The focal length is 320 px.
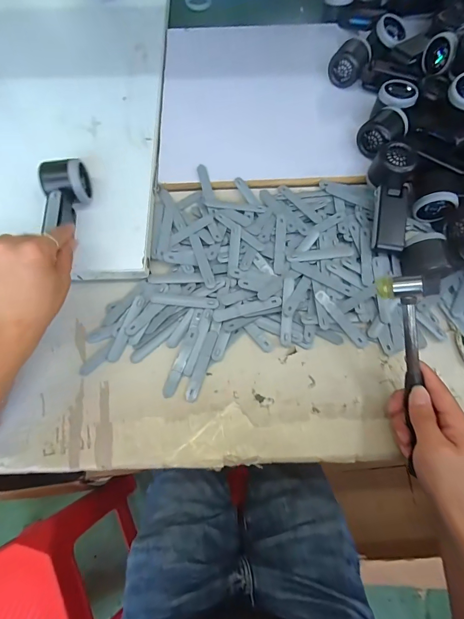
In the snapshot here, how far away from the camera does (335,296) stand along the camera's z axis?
1.454 ft

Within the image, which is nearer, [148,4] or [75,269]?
[75,269]

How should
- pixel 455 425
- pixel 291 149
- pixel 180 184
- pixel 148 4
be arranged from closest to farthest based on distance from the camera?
1. pixel 455 425
2. pixel 180 184
3. pixel 291 149
4. pixel 148 4

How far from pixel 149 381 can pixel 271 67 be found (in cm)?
60.7

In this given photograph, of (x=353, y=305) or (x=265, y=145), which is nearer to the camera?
(x=353, y=305)

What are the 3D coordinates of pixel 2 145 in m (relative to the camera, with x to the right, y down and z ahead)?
(-0.391, -0.280, 0.537)

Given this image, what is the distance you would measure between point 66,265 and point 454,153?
1.816ft

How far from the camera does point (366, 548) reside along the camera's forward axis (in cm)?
86.1

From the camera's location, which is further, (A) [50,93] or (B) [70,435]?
(A) [50,93]

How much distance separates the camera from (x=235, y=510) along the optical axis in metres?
0.555

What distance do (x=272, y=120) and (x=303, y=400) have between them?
0.498 m

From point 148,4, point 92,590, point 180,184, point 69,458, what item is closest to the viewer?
point 69,458

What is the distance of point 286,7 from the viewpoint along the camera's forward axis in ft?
2.300

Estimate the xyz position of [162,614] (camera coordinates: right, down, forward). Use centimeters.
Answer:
(-9.2, 40.2, 41.6)

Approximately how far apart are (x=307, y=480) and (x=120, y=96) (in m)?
0.742

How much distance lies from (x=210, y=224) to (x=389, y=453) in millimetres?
386

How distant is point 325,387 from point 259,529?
27.8 cm

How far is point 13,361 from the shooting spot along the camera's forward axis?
30.3 centimetres

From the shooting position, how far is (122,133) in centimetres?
52.2

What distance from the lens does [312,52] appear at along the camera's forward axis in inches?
23.22

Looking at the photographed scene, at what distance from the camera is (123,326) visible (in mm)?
429

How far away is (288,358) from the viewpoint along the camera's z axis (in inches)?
16.64

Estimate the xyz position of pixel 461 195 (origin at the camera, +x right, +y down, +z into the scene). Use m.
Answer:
(0.331, -0.164, 0.454)
